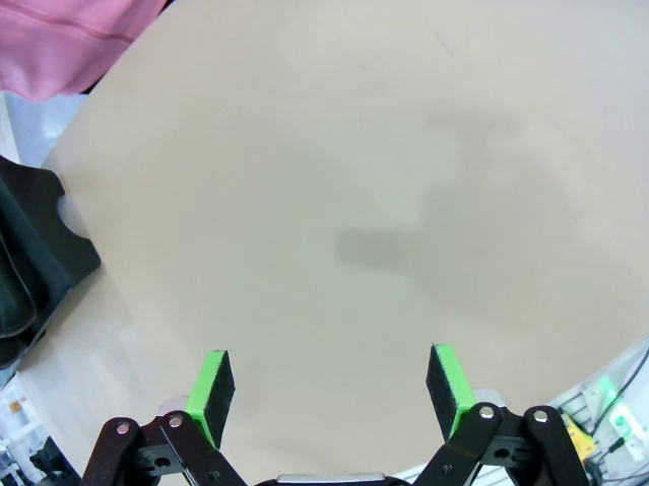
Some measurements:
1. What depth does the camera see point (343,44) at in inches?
12.1
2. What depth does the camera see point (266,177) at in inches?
13.5
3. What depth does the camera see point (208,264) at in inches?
14.7
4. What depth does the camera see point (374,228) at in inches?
12.8
